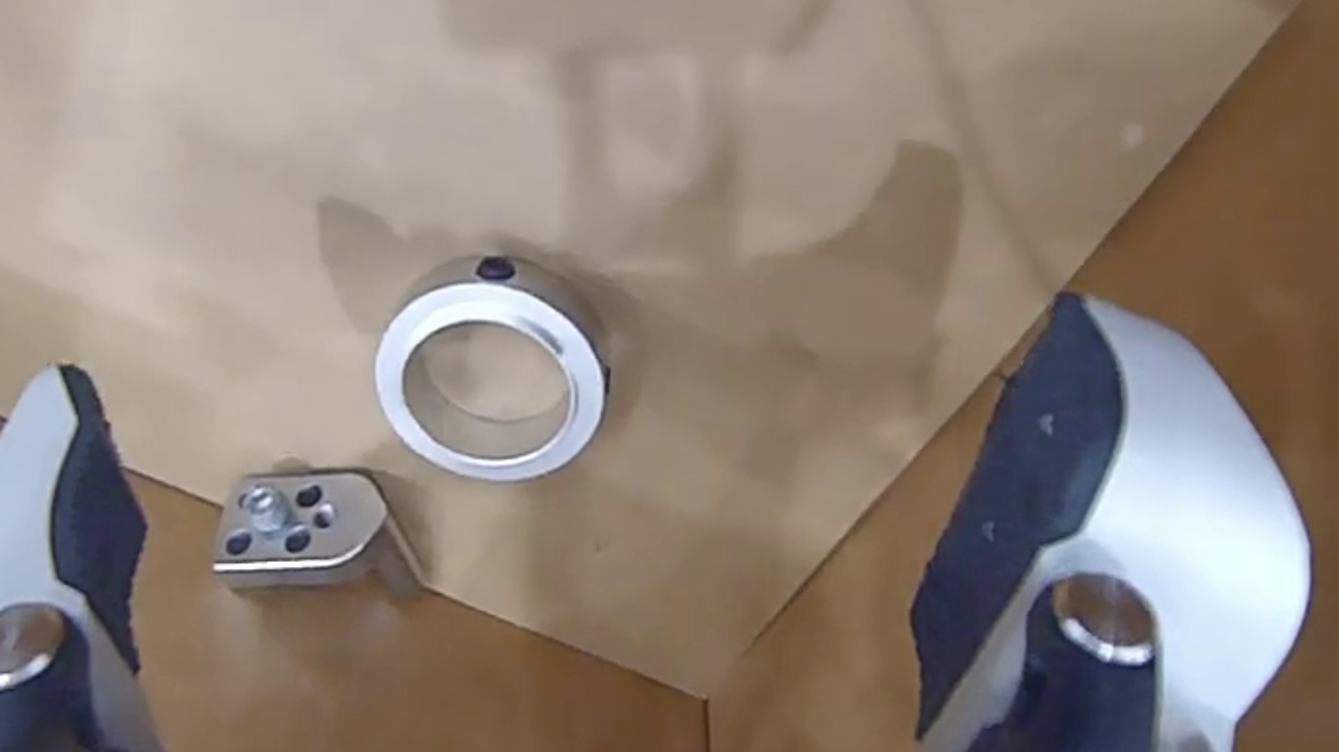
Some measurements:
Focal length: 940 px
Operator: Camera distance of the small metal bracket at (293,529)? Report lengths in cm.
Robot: 22.3
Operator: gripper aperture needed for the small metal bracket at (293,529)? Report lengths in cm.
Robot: 2.7
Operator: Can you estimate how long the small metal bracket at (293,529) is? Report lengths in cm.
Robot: 4.4
